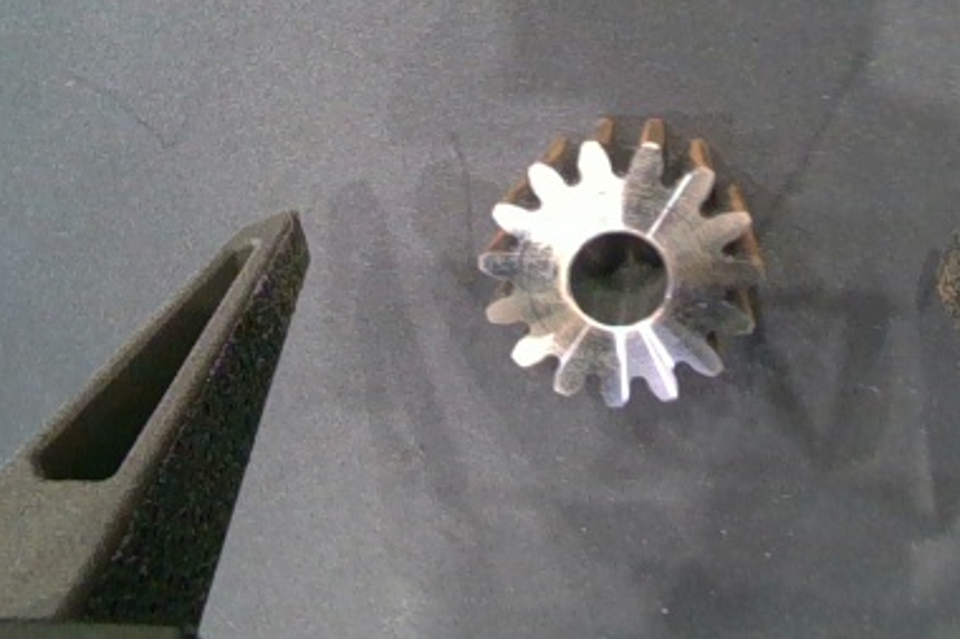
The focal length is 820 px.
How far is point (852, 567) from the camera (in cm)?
16.2
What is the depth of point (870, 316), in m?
0.146
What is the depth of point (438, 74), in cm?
14.2
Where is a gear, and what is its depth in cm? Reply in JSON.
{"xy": [620, 274], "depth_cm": 12.7}
